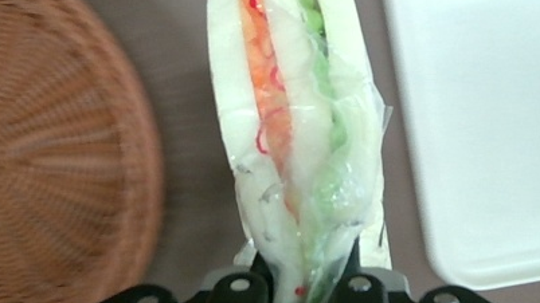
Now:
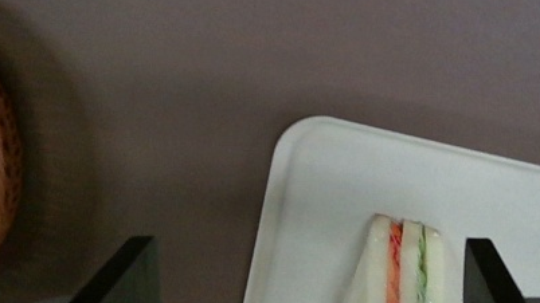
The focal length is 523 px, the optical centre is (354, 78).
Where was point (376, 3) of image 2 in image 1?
out of view
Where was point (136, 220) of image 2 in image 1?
hidden
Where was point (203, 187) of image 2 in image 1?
hidden
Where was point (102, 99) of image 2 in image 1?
out of view
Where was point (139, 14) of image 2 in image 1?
out of view
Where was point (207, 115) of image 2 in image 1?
out of view
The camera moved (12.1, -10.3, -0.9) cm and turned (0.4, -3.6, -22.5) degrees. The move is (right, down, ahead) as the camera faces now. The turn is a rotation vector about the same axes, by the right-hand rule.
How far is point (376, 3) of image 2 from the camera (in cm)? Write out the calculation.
In image 1: out of view, so can't triangulate
Estimated depth ≈ 35.1 cm
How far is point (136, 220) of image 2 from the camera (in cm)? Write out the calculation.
In image 1: hidden, so can't triangulate
Estimated depth ≈ 37.8 cm
